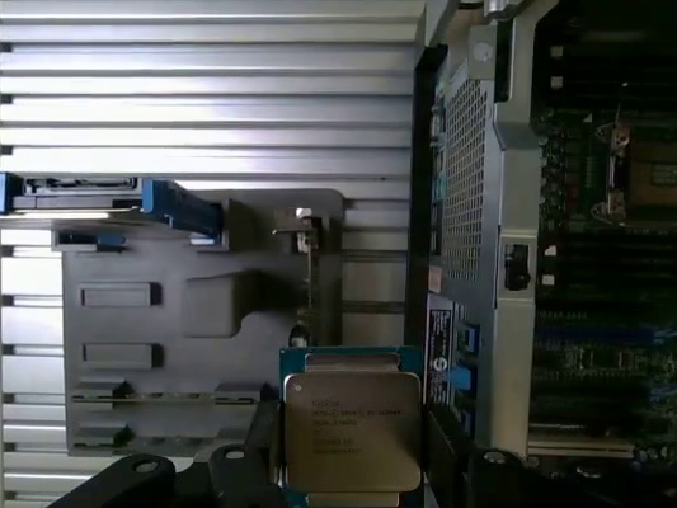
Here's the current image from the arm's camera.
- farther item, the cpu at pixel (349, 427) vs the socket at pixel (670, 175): socket
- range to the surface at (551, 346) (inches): 14.6
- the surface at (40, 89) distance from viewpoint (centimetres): 37.5
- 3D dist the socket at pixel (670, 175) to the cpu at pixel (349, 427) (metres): 0.344
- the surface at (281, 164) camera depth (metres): 0.379
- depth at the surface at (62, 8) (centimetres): 37.5
